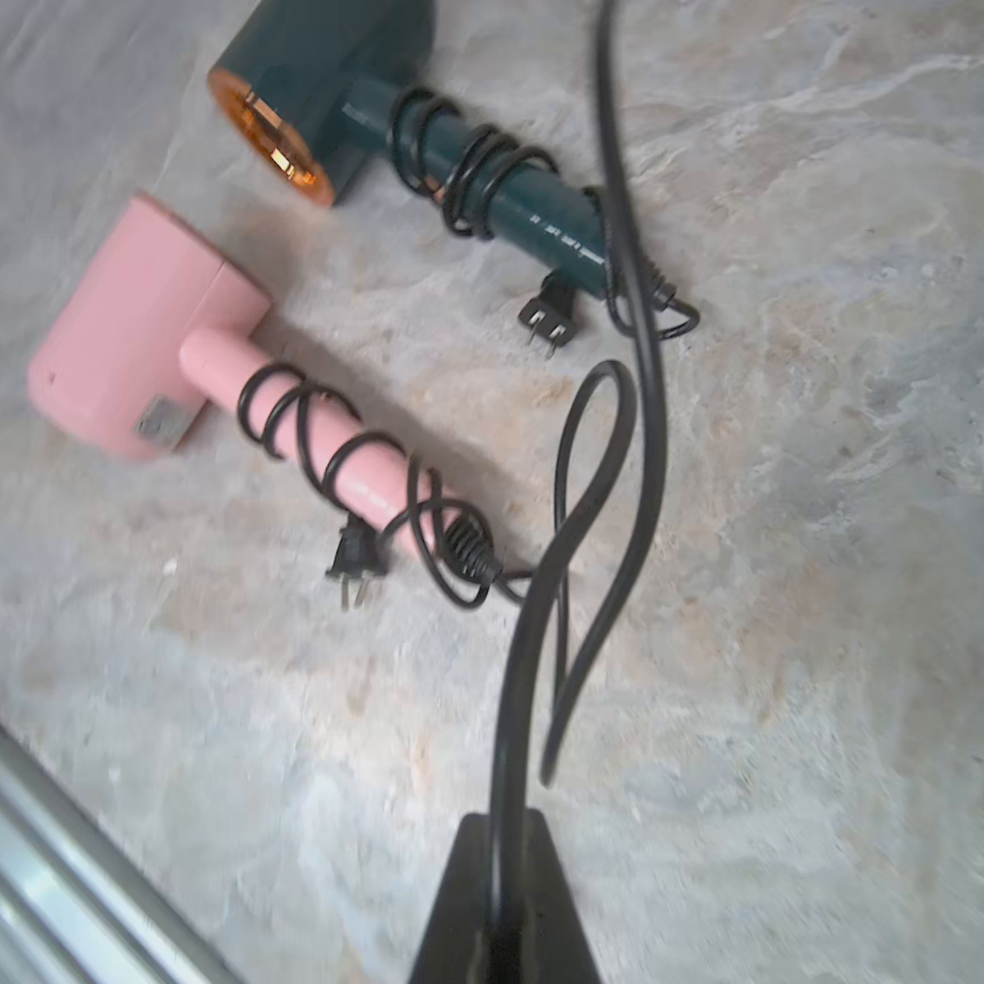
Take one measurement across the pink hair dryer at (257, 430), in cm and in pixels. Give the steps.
Actual span ≈ 24.7 cm
Edge pixels: (77, 289), (479, 603)
Span in the image = √((479 - 77)² + (603 - 289)²) = 510 px
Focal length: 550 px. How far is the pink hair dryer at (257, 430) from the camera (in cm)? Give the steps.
Distance = focal length · actual span / span in the image = 550 · 24.7 / 510 = 26.6 cm
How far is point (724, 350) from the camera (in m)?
0.271
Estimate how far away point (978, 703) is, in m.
0.226
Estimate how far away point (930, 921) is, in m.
0.219
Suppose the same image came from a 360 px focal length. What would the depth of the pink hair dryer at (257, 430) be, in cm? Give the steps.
Distance = focal length · actual span / span in the image = 360 · 24.7 / 510 = 17.4 cm
